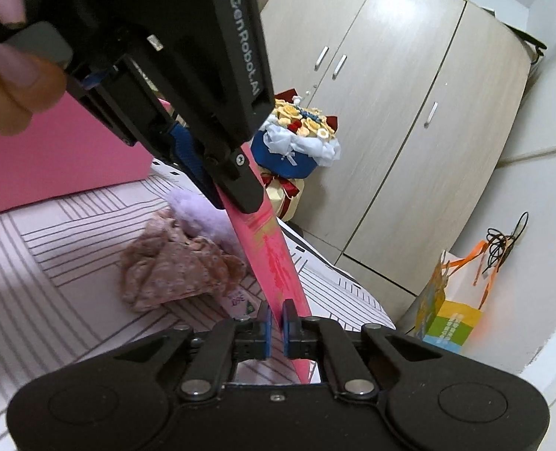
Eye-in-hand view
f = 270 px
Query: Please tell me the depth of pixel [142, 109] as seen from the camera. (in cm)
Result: Depth: 11.6 cm.
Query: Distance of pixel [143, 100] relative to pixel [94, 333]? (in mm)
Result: Roughly 138 mm.
